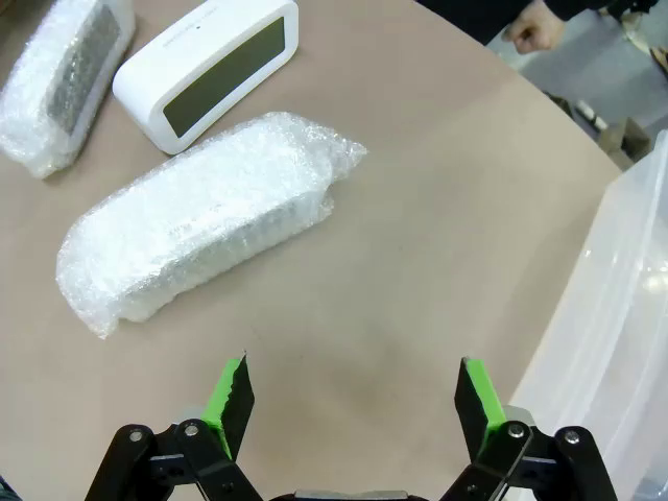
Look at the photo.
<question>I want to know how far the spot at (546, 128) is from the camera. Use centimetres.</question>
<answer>30.0 centimetres</answer>
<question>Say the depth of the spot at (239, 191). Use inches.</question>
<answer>7.1 inches</answer>
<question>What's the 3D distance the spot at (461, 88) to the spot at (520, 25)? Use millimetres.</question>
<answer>282 millimetres</answer>
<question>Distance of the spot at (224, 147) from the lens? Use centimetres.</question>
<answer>18.3 centimetres</answer>
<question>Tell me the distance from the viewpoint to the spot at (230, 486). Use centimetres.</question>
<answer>7.2 centimetres</answer>
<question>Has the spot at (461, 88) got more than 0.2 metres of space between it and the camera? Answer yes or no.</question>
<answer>yes</answer>
